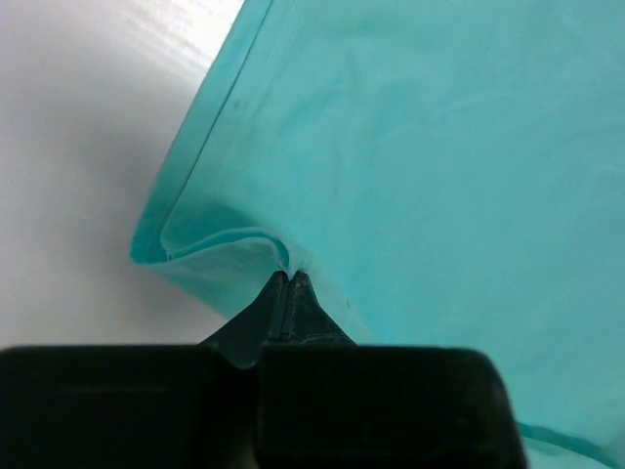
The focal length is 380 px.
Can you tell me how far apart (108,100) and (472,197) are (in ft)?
0.659

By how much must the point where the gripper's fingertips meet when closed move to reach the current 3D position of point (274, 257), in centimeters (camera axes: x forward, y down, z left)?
(4.4, -0.7, 1.0)

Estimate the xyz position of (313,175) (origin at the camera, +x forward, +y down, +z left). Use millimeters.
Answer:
(199, -33, -5)

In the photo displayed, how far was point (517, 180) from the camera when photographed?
23.6 cm

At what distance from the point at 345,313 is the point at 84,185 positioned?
156 mm

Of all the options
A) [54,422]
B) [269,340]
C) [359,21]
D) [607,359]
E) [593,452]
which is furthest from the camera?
[593,452]

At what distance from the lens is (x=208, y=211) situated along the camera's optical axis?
19.1 cm

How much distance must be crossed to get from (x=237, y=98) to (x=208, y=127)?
1.9cm

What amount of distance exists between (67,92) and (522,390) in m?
0.365

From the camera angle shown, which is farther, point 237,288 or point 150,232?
point 237,288

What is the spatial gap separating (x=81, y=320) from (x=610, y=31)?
0.331 metres

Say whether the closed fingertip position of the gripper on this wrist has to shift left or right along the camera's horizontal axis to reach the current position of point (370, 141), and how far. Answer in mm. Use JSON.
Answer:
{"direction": "right", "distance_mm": 40}

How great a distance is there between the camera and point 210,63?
170 millimetres

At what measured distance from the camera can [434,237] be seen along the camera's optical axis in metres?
0.234

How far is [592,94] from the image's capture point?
0.229m

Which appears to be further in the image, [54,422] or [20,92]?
[20,92]

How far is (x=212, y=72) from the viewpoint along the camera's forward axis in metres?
0.170

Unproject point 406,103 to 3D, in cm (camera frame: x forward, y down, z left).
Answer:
(19.9, -7.0, -5.3)

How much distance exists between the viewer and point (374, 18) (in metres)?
0.180

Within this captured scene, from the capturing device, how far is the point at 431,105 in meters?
0.203

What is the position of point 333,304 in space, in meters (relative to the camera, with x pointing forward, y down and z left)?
(0.229, 0.039, -0.017)

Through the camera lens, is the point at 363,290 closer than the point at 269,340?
No

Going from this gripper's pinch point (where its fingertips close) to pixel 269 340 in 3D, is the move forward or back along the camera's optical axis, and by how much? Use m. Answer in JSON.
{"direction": "back", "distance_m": 0.067}

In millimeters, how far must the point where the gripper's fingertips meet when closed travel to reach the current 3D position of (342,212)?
74

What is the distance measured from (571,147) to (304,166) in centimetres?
17.4

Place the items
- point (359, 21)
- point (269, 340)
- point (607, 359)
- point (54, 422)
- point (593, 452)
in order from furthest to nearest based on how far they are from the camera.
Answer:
point (593, 452) → point (607, 359) → point (359, 21) → point (269, 340) → point (54, 422)

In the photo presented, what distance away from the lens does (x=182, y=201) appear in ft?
0.609
